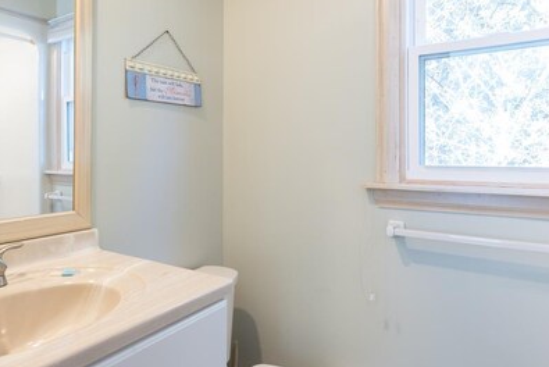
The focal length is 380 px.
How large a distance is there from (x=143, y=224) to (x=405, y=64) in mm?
1118

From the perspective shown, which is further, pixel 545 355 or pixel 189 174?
pixel 189 174

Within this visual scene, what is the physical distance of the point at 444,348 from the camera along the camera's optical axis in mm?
1431

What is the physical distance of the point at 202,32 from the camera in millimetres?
1624

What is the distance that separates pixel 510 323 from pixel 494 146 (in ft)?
1.84

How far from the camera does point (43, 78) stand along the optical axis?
1061mm

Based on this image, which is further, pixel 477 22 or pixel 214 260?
pixel 214 260

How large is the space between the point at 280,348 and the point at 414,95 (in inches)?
46.9

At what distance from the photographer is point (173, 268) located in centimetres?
100

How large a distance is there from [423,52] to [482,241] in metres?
0.66

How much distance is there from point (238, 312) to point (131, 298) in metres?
1.12

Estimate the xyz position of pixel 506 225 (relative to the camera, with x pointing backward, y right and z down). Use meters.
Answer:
(-1.30, 0.72, 0.13)

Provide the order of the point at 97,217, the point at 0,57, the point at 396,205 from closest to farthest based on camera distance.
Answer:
the point at 0,57, the point at 97,217, the point at 396,205

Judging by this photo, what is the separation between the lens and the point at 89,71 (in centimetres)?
114

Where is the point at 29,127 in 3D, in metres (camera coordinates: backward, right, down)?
(-1.05, -0.71, -0.16)

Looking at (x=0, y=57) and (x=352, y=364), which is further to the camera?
(x=352, y=364)

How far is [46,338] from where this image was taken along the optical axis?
0.87 m

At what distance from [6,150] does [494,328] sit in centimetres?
158

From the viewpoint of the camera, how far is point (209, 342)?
871mm

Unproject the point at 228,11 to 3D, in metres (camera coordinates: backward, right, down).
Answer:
(-1.73, -0.22, -0.81)

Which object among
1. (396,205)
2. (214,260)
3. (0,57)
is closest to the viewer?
(0,57)

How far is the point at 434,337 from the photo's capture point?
1.44 m

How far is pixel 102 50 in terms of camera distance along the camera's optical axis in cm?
120
